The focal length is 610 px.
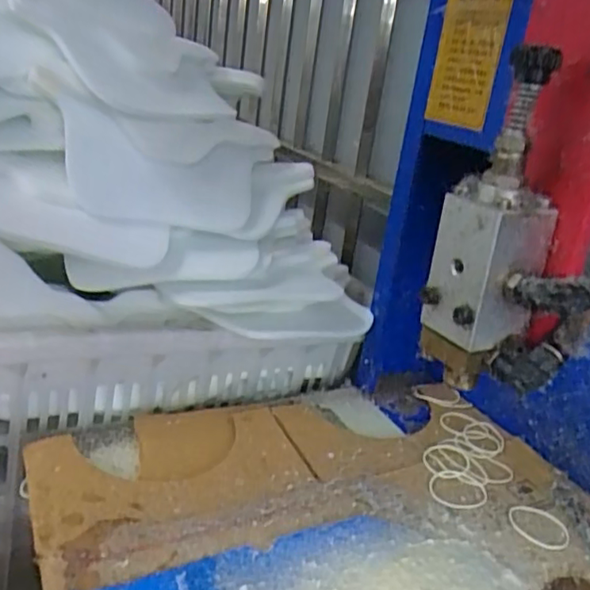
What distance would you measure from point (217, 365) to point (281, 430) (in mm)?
104

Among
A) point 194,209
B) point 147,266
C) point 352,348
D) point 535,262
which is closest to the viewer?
point 535,262

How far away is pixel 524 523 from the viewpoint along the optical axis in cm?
54.3

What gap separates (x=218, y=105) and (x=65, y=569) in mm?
486

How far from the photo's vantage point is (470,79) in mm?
545

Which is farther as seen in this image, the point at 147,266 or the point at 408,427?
the point at 408,427

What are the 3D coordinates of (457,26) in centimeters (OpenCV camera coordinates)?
(14.7, -24.3, 55.2)

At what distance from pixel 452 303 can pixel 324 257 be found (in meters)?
0.48

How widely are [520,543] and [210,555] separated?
10.40 inches

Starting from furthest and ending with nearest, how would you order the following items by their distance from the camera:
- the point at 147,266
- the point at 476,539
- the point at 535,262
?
1. the point at 147,266
2. the point at 476,539
3. the point at 535,262

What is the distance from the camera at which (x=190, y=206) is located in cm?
64.0

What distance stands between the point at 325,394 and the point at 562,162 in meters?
0.51

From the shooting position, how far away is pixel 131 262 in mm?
572

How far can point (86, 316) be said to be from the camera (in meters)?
0.62

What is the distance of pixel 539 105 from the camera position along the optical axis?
24.8 cm

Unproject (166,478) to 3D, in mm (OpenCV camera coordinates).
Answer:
(-112, 161, 534)

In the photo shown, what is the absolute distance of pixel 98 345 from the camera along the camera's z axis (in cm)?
57.0

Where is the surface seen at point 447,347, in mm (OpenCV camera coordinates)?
(70, 24, 279)

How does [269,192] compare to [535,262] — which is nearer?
[535,262]

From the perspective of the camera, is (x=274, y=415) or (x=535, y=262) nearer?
(x=535, y=262)

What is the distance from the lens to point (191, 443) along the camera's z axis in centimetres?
59.1

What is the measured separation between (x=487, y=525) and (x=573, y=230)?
1.191 ft

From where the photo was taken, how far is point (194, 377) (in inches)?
26.97
